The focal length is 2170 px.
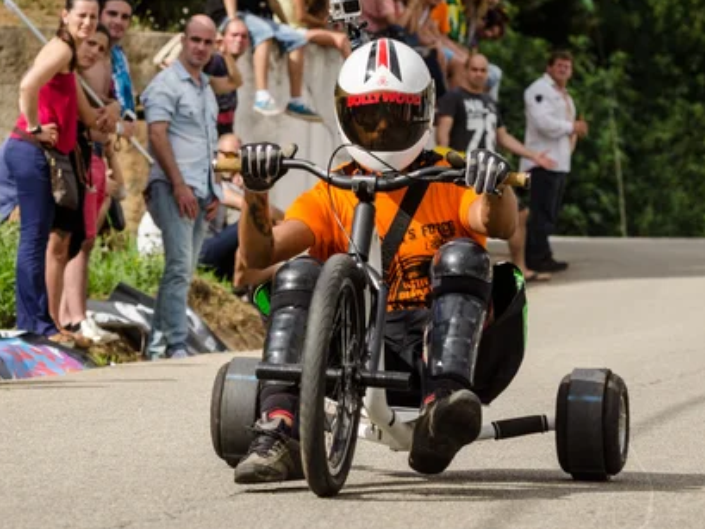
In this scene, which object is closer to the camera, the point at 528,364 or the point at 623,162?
the point at 528,364

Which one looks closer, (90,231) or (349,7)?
(349,7)

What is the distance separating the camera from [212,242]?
1547 centimetres

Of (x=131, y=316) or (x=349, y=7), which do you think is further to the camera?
(x=131, y=316)

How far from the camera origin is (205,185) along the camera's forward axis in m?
13.1

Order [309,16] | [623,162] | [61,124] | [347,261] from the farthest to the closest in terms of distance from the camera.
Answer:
[623,162]
[309,16]
[61,124]
[347,261]

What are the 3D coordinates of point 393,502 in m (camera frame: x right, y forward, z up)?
(0.13, 6.80, -0.75)

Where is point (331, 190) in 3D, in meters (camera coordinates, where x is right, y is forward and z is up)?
(-0.07, 7.40, 0.25)

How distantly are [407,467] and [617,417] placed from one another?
2.90 feet

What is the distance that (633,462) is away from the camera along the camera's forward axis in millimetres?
8122

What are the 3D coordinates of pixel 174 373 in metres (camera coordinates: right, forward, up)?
(-0.95, 11.66, -0.58)

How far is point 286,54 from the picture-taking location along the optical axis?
17.7m

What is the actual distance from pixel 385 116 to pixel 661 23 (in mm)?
46599

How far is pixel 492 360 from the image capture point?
7377mm

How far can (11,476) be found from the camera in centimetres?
730

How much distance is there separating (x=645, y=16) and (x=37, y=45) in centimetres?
3699

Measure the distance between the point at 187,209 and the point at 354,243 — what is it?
19.7 feet

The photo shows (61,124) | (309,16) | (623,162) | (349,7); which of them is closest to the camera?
(349,7)

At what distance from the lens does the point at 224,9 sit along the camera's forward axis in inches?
641

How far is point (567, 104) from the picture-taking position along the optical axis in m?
18.7

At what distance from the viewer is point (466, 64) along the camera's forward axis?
17.1m

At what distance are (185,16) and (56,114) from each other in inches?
318

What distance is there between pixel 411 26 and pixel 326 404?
38.5 ft
